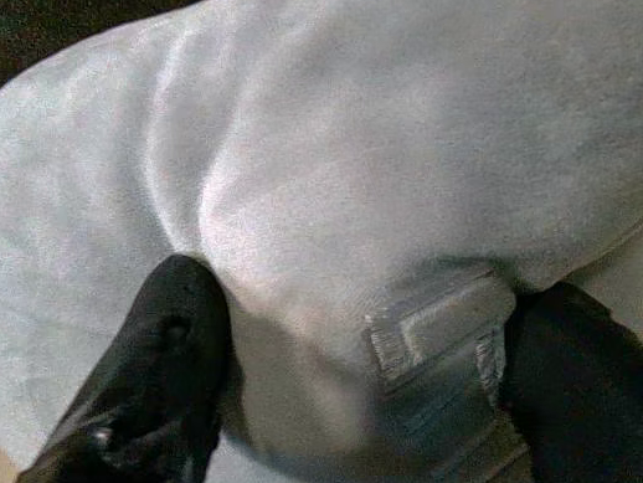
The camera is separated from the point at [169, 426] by 0.065 m.
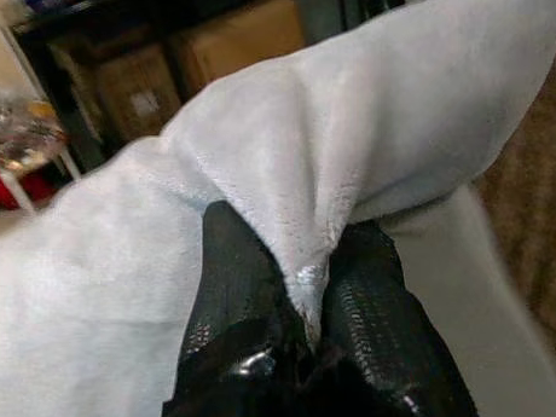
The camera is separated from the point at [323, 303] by 0.067 m.
